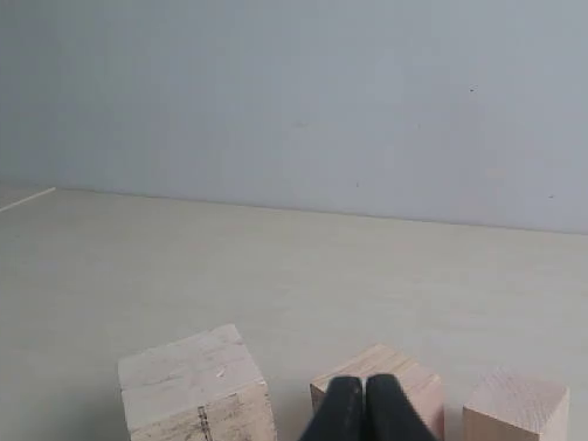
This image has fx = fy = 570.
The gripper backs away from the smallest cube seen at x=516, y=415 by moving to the left.
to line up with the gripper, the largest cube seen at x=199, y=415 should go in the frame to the right.
